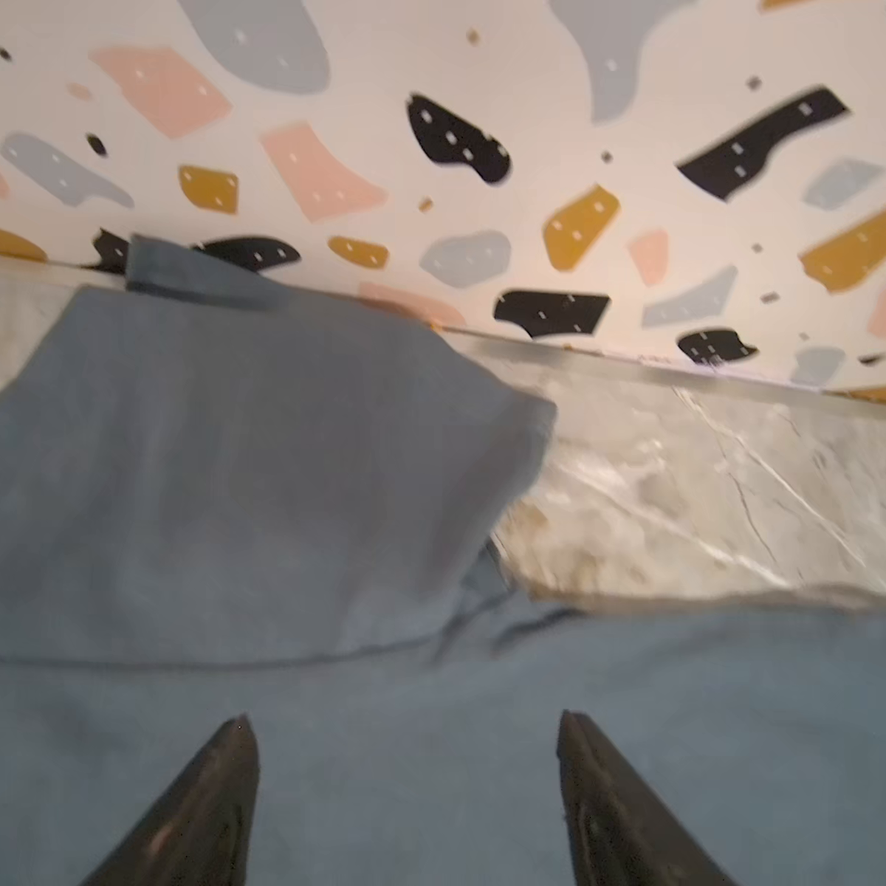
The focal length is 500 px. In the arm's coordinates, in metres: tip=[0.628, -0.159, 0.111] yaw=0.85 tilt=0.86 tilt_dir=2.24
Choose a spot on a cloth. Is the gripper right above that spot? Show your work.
Cloth: pixel (194, 543)
Going straight down, the gripper lands at: (352, 711)
Error right in the image ≈ -0.061 m
Error up in the image ≈ 0.054 m
Image right, in the arm's axes = (cos(yaw), sin(yaw)) = (cos(0.85), sin(0.85)) = (0.660, 0.751)
Image up, in the arm's axes = (-sin(yaw), cos(yaw)) = (-0.751, 0.660)
Move = error right * image right + error up * image up = -0.061 * (0.660, 0.751) + 0.054 * (-0.751, 0.660) = (-0.081, -0.010) m
Goal = tip + move = (0.628, -0.159) + (-0.081, -0.010) = (0.547, -0.169) m
Length of the move = sqrt((-0.081)^2 + (-0.010)^2) = 0.082 m
Lined up (within 0.02 m)? 0.082 >= 0.02, so no
